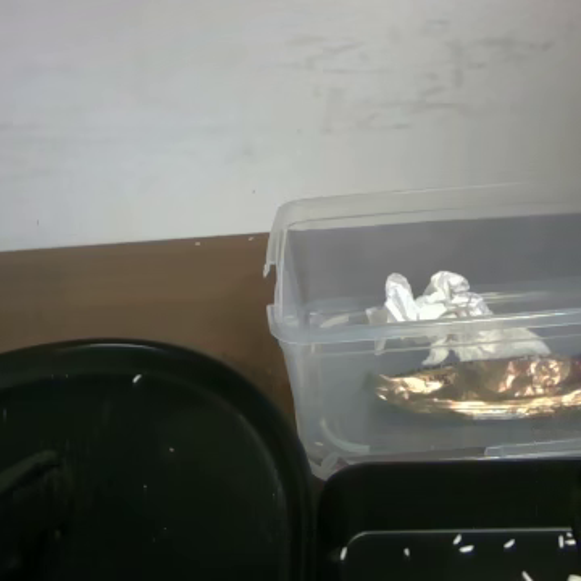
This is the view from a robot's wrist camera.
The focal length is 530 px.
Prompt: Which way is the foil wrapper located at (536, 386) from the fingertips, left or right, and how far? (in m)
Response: From here, 0.134 m to the right.

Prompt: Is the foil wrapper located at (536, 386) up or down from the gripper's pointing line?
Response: Shift down.

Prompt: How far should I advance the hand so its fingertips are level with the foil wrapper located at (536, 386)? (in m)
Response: Roughly 0.199 m ahead of the tips.

